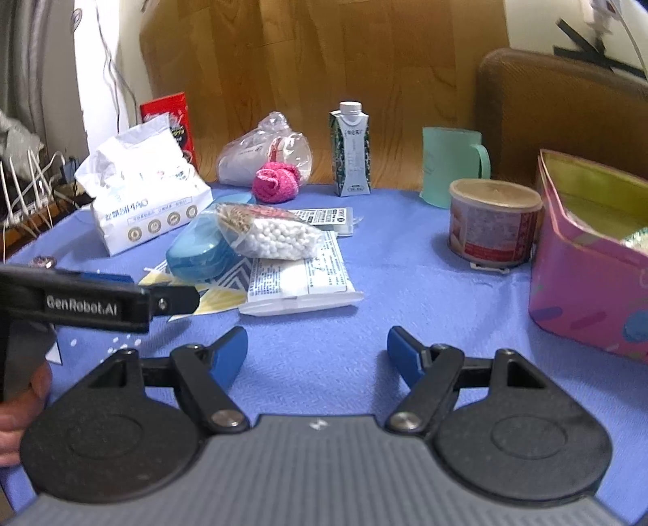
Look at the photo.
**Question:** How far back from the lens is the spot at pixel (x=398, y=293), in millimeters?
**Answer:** 195 millimeters

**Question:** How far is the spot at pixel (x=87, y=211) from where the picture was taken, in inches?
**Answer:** 19.0 inches

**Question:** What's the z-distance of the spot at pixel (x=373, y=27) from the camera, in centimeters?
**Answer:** 36.3 centimeters

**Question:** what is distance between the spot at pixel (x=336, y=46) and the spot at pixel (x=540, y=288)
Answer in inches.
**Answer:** 18.1 inches

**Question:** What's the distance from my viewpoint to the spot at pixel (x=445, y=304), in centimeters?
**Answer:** 17.7 centimeters

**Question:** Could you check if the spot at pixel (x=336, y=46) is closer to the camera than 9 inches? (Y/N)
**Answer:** N

